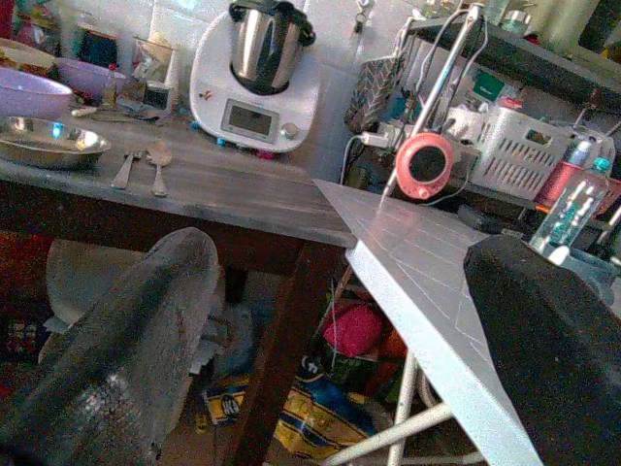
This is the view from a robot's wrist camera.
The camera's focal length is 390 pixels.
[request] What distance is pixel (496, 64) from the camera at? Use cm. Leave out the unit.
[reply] 109.5
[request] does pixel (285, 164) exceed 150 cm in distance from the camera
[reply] no
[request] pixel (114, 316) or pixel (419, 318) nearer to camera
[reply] pixel (114, 316)
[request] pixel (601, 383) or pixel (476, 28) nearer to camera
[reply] pixel (601, 383)
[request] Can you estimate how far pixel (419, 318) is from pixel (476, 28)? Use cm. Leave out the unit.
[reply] 73.5
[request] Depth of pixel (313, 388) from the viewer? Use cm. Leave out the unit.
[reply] 88.8
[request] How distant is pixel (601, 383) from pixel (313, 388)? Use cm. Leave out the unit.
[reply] 89.6
